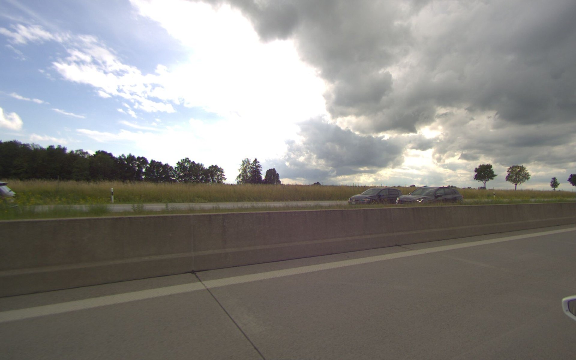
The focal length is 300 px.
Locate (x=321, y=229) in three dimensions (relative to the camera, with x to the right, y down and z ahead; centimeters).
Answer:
(67, 98, 637)

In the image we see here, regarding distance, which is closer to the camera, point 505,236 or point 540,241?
point 540,241

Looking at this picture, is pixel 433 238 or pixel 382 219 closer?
pixel 382 219

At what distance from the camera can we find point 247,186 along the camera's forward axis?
106ft

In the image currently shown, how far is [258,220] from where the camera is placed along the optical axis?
5595 mm

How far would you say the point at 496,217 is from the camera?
33.5 ft

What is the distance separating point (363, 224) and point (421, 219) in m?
2.16

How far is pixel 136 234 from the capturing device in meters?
4.57

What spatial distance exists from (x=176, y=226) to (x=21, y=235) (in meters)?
1.93

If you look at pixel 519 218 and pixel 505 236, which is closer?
pixel 505 236

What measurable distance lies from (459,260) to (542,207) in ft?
32.0

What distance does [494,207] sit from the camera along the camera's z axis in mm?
10254

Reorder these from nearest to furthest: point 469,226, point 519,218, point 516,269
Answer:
point 516,269 → point 469,226 → point 519,218

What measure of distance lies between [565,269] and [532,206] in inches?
313

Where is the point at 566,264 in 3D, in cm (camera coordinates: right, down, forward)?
(532, 153, 569)

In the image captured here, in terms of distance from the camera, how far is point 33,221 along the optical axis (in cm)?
394

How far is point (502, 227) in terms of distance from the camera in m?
10.3

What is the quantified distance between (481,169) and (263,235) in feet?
250

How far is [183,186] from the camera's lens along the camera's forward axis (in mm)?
27584

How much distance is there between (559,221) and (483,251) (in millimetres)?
9221

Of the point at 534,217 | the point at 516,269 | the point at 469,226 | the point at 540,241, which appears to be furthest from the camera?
the point at 534,217

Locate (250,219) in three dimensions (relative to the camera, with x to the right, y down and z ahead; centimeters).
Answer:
(-75, 67, 553)

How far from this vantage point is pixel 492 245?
729cm
